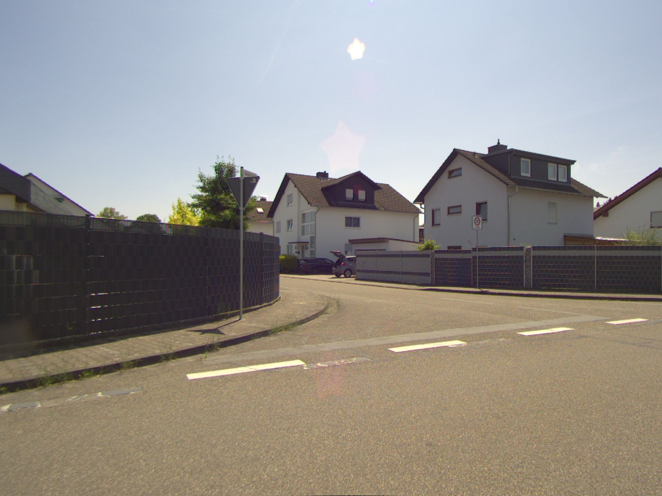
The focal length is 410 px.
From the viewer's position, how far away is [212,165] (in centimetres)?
1994

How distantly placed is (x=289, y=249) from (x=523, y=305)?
30453mm

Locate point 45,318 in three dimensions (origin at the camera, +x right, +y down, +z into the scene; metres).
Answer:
(-4.25, 1.01, 6.31)

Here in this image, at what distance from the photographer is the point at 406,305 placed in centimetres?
1044

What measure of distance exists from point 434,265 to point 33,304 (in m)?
18.5

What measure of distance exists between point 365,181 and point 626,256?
29.2m

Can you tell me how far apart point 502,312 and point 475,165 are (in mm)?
19202

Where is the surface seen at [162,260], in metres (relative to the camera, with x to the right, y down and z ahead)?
(-3.14, 0.23, 7.78)

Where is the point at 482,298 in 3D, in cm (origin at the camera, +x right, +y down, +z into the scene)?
(465, 147, 1224)

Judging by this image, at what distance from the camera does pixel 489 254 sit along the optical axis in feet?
63.3

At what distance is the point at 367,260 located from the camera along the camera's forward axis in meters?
27.3

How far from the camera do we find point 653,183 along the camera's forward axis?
3176 cm

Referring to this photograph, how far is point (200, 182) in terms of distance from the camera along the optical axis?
65.8 feet

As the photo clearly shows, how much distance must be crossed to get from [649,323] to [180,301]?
962cm

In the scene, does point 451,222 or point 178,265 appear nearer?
point 178,265

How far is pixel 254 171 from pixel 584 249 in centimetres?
1513

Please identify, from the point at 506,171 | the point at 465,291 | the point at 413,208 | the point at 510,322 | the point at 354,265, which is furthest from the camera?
the point at 413,208

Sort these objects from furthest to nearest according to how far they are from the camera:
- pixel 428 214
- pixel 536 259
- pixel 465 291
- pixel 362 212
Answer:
pixel 362 212, pixel 428 214, pixel 536 259, pixel 465 291

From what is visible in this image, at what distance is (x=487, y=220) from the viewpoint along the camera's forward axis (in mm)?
25568

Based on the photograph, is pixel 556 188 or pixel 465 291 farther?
pixel 556 188

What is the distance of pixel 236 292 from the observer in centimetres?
895

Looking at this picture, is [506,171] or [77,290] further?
[506,171]

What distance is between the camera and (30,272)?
6.11 m
